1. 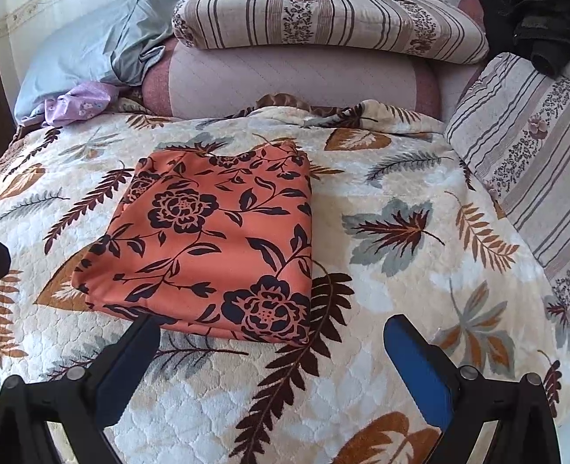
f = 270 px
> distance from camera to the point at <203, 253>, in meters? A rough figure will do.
0.25 m
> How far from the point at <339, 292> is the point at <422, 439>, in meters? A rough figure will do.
0.18 m
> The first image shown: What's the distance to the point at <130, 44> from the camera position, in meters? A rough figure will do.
0.49 m
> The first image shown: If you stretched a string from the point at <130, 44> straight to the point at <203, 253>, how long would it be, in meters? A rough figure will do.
0.65 m
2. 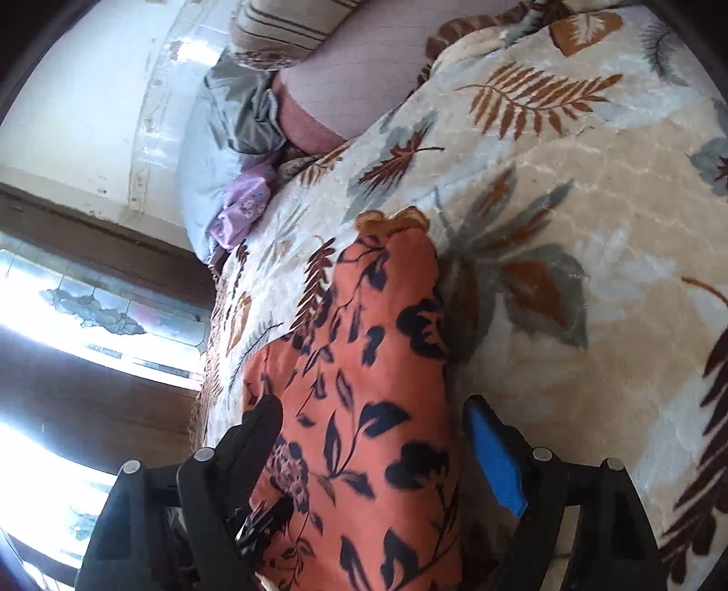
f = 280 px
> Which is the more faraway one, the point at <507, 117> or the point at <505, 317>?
the point at <507, 117>
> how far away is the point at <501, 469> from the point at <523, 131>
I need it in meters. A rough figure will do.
0.23 m
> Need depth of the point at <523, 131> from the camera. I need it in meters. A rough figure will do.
0.16 m
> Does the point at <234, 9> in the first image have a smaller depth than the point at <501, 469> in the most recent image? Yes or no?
no
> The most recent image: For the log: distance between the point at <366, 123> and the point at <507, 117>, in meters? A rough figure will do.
0.30 m
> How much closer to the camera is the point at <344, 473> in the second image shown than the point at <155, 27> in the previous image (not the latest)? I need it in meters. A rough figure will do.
0.40 m
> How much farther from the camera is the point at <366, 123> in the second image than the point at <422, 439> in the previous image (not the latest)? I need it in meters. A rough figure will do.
0.22 m
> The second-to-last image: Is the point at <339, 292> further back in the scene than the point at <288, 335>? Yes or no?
yes
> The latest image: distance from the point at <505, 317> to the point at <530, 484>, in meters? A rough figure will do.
0.11 m
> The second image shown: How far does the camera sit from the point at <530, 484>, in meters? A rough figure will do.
0.06 m
